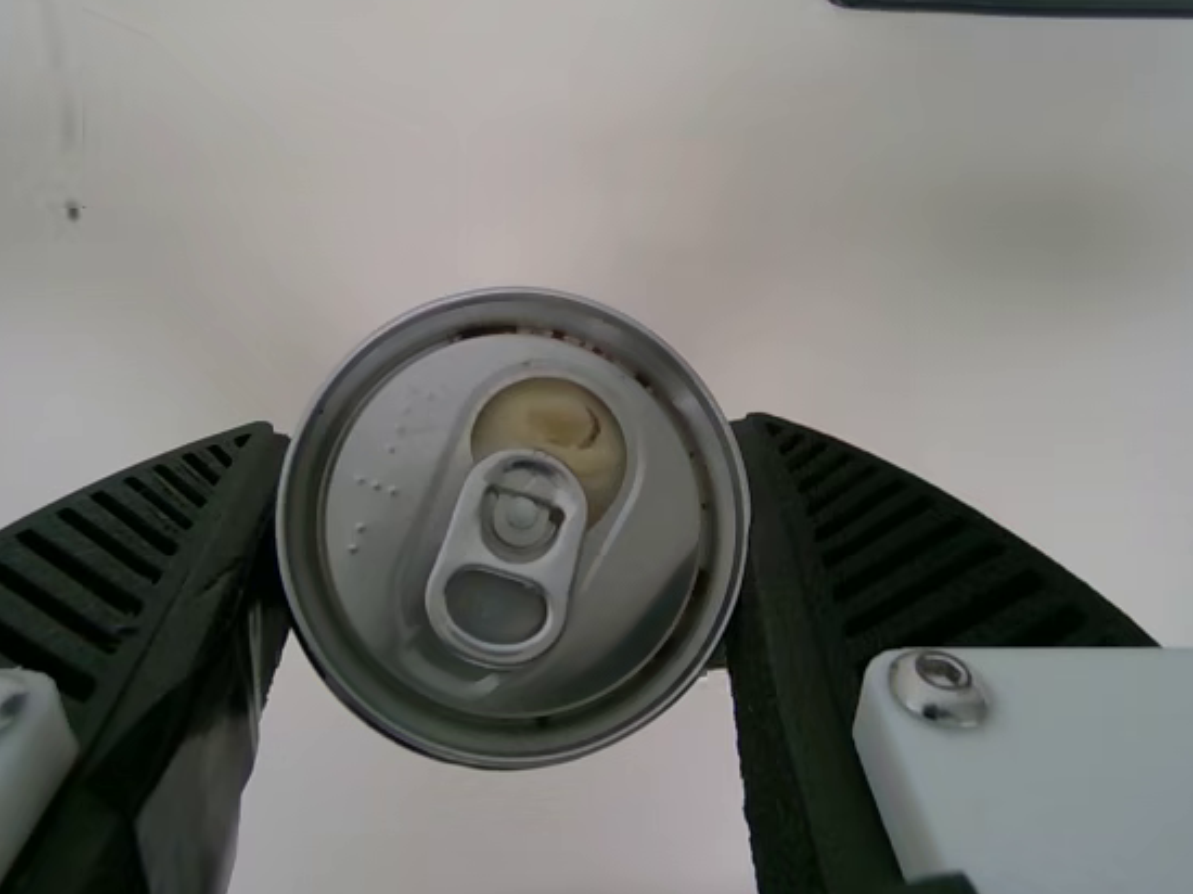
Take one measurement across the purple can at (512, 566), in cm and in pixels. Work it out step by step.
Real size ≈ 5.8 cm
Edges: (512, 289), (512, 767)
Apparent size = 767 - 289 = 478 px
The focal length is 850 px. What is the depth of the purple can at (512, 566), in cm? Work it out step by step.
Depth = focal length * real size / apparent size = 850 * 5.8 / 478 = 10.3 cm
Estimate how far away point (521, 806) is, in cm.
33.1
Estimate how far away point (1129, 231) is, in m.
0.44
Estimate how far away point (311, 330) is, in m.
0.35
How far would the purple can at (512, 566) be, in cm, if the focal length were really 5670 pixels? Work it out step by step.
Depth = focal length * real size / apparent size = 5670 * 5.8 / 478 = 68.8 cm
